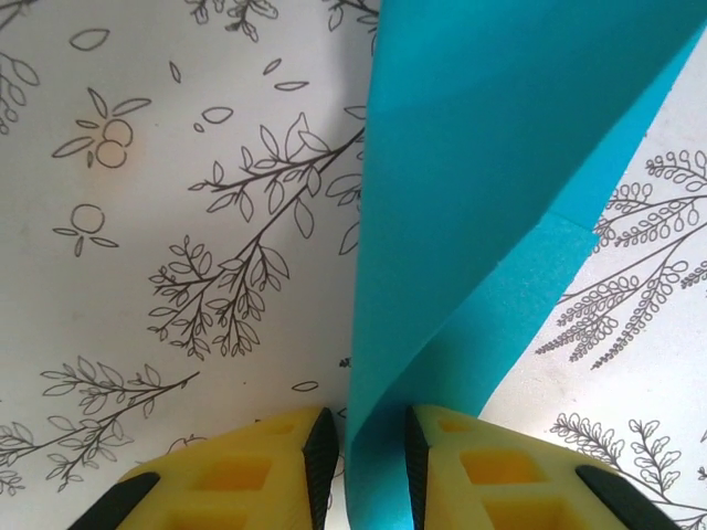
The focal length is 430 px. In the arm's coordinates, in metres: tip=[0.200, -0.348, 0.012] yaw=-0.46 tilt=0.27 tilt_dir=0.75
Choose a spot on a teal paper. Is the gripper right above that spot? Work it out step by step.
Teal paper: at (512, 109)
Going straight down, the gripper lands at: (365, 423)
Error right in the picture ≈ 0.027 m
Error up in the picture ≈ 0.063 m
Picture right, in the arm's axes = (cos(yaw), sin(yaw)) = (cos(-0.46), sin(-0.46)) = (0.896, -0.444)
Picture up, in the arm's axes = (-sin(yaw), cos(yaw)) = (0.444, 0.896)
Move = error right × picture right + error up × picture up = 0.027 × (0.896, -0.444) + 0.063 × (0.444, 0.896) = (0.052, 0.044) m
Target = tip + move = (0.200, -0.348) + (0.052, 0.044) = (0.252, -0.304) m
Distance to move = √(0.052² + 0.044²) = 0.068 m
Lined up (within 0.02 m)? 0.068 ≥ 0.02, so no
